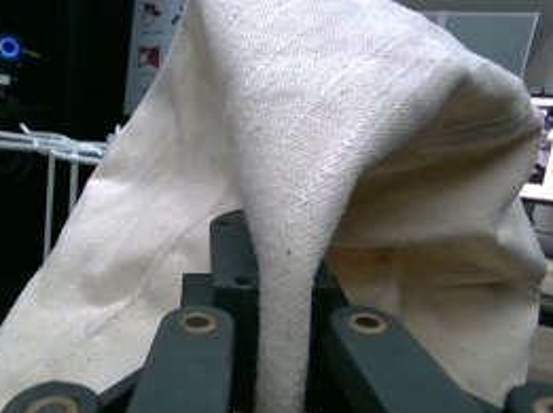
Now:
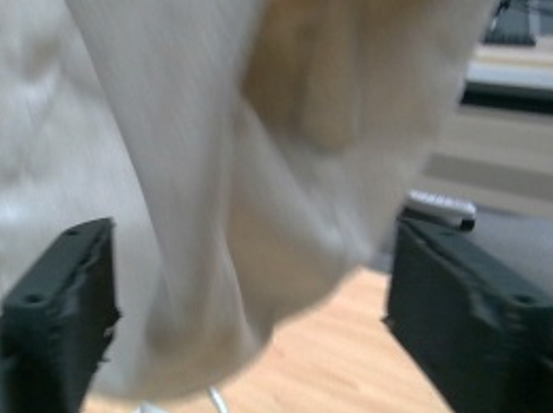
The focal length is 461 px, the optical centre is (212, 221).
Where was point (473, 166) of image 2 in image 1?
hidden
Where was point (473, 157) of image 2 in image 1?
hidden
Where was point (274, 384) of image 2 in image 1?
out of view
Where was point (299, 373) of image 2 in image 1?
out of view
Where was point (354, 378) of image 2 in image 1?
out of view
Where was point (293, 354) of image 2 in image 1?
out of view
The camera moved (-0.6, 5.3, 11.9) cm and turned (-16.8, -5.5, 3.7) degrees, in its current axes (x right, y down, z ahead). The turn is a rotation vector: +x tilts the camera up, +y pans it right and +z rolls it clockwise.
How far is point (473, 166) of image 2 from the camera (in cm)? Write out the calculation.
In image 1: hidden, so can't triangulate
Depth by eye ≈ 112.3 cm
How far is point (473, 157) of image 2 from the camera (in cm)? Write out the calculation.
In image 1: hidden, so can't triangulate
Depth by eye ≈ 111.5 cm
